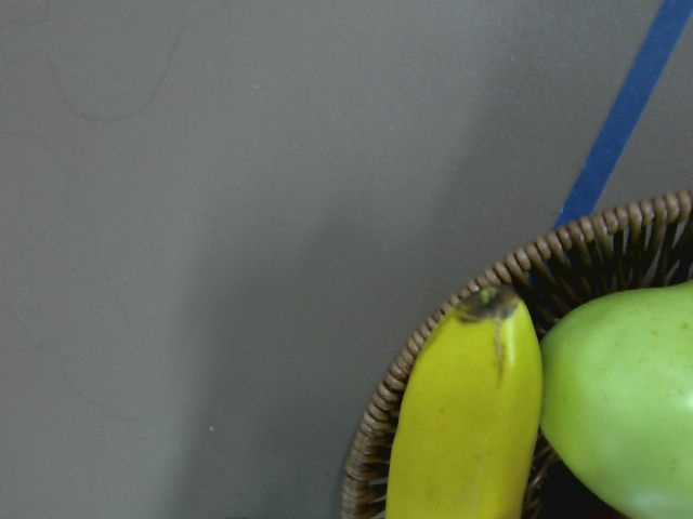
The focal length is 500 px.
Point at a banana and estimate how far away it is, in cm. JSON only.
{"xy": [466, 437], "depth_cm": 12.8}
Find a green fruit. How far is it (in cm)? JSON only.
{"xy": [617, 421], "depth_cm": 12.2}
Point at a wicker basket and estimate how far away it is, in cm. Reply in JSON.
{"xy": [631, 245], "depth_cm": 14.9}
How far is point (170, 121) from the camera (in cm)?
20.8
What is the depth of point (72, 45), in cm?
21.1
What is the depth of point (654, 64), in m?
0.172
